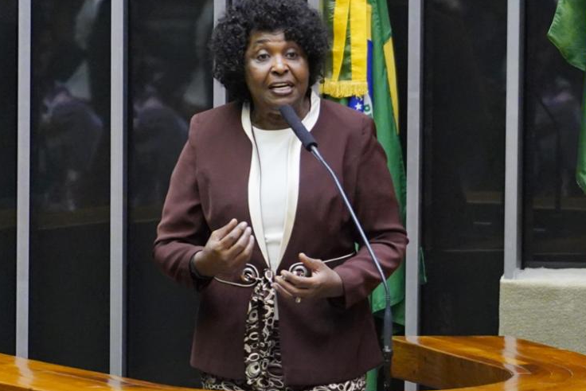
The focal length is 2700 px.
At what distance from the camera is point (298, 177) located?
21.2 ft

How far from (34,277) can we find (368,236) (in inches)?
186

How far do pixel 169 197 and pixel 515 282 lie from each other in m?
3.13

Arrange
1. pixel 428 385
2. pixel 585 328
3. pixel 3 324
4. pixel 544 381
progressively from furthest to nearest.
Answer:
1. pixel 3 324
2. pixel 585 328
3. pixel 428 385
4. pixel 544 381

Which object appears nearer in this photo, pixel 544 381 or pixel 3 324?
pixel 544 381

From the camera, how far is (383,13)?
9.97 metres

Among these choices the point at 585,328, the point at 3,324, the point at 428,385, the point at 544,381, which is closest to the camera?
the point at 544,381

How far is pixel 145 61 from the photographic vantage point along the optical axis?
1100 centimetres

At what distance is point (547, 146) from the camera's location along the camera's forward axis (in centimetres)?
1039

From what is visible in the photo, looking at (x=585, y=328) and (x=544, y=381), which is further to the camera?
(x=585, y=328)

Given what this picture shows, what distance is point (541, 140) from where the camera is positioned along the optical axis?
10410 millimetres

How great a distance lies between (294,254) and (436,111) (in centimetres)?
414

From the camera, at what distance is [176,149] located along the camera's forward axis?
36.2 ft

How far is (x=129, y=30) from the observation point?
11.0 meters

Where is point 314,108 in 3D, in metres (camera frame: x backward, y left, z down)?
(-6.69, -0.05, -0.21)

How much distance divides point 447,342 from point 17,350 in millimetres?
4126

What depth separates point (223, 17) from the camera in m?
7.04

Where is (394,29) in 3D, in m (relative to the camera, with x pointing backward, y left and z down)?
(-10.53, -0.40, -0.65)

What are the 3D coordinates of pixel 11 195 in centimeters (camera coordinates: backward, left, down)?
(-1117, 116, 0)

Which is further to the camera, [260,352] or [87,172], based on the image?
[87,172]

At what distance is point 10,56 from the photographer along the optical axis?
36.4ft

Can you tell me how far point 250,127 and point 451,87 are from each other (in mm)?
3835

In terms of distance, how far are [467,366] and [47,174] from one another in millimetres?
4557
